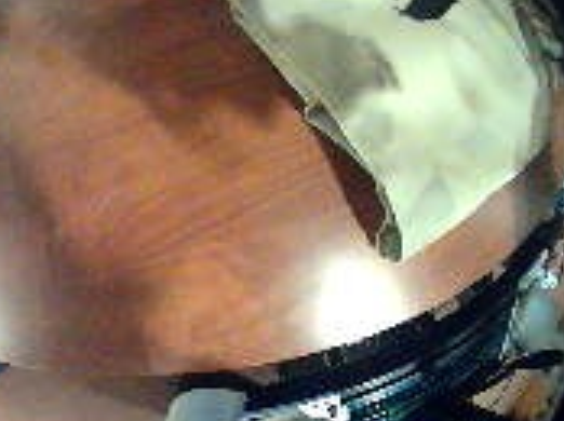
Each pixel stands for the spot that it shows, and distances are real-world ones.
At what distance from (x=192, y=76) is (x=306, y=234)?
134 mm

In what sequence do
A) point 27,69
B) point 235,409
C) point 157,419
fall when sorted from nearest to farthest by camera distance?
point 27,69 → point 235,409 → point 157,419

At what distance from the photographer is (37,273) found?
14.7 cm

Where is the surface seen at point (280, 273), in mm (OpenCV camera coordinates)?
(0, 45, 178)

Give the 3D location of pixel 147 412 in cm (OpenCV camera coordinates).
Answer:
(-65.0, 123.8, 102.5)

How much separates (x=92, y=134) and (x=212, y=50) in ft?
0.363

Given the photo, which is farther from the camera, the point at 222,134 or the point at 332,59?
the point at 222,134

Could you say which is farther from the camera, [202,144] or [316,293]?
[316,293]

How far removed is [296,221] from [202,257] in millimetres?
71

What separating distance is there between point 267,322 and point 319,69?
17.6 centimetres

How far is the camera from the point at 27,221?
13.7 cm

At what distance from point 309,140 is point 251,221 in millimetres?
67

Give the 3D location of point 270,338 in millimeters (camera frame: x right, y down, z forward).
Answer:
(-3, 102, 188)

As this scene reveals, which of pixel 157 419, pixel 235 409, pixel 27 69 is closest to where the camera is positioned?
pixel 27 69

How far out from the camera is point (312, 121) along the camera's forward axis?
0.482ft

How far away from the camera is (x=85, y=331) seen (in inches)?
6.48

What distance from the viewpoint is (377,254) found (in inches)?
7.37

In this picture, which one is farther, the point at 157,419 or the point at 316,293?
the point at 157,419

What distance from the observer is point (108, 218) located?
0.498ft

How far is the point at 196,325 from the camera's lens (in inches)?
6.98

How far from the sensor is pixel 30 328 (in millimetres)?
154

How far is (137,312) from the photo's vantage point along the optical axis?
16.8 cm

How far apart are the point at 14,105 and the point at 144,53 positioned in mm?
143
